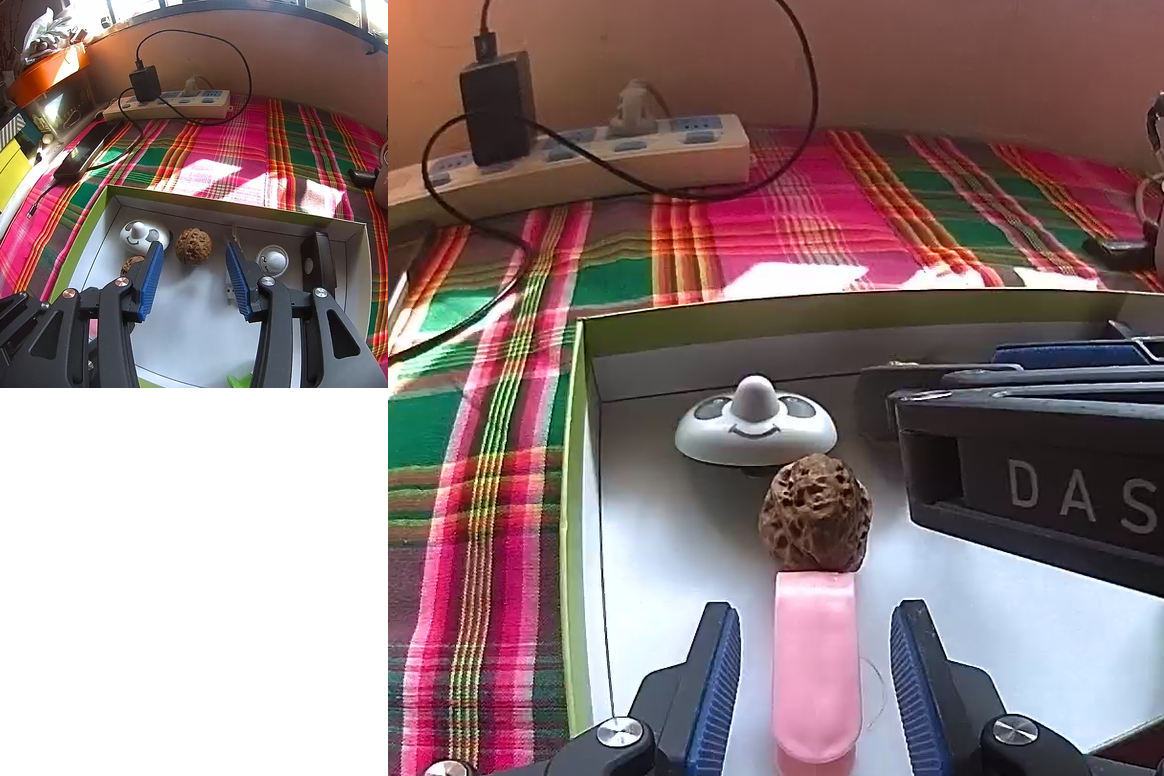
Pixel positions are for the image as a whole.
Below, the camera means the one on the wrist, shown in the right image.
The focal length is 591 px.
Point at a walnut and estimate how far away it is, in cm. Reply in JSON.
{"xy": [814, 525], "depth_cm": 13.5}
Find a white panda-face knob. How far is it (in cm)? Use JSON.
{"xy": [756, 426], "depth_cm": 15.6}
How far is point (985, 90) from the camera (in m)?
0.406
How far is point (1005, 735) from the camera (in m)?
0.076
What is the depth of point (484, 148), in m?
0.279
